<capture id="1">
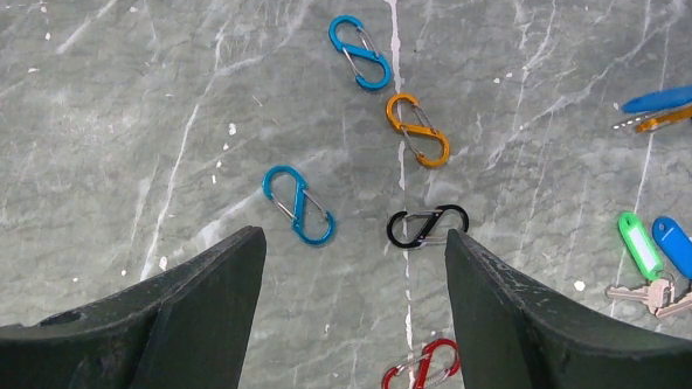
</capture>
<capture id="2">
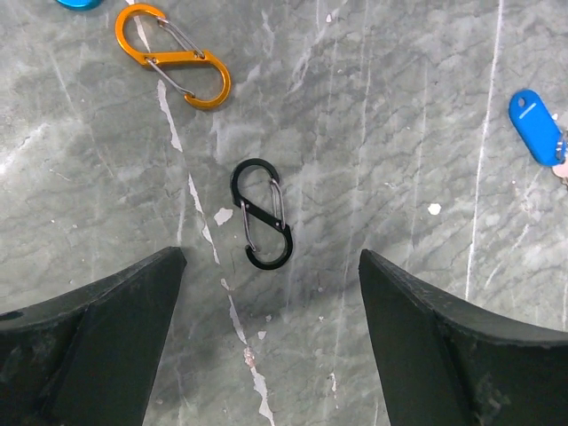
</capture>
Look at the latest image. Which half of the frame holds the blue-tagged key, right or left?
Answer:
right
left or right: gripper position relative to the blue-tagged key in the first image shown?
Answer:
left
